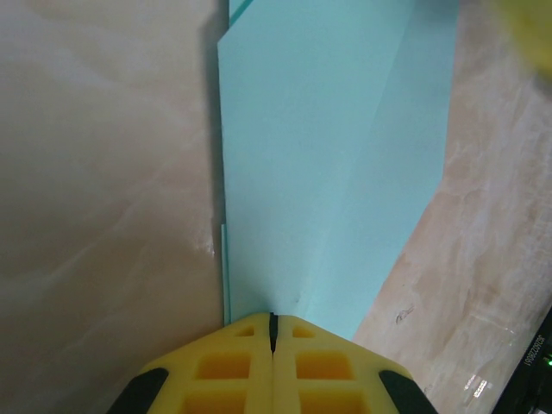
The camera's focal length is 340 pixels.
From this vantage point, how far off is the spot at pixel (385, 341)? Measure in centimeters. 14.2cm.
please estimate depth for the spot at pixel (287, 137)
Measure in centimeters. 8.5cm.
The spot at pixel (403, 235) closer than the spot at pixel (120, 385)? No.
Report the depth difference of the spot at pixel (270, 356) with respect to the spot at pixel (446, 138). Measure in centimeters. -6.8cm.
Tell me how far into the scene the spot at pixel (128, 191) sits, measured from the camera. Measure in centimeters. 6.4cm.
